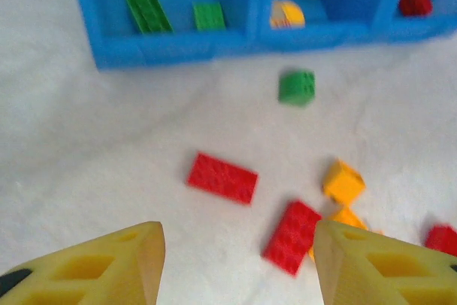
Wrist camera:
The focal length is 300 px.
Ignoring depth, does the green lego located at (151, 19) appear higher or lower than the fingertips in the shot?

In the shot, the green lego located at (151, 19) appears higher than the fingertips.

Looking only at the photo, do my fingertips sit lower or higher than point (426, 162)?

In the photo, the fingertips appear lower than point (426, 162).

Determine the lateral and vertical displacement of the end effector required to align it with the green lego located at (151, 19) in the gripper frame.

Just 3.6 in left and 1.4 in up.

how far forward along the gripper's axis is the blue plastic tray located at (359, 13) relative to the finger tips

Approx. 11.7 in.

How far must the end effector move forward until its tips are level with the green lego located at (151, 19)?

Roughly 10.3 in.

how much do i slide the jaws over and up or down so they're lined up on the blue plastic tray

Needs 5.7 in right and 1.6 in up to point at the blue plastic tray.

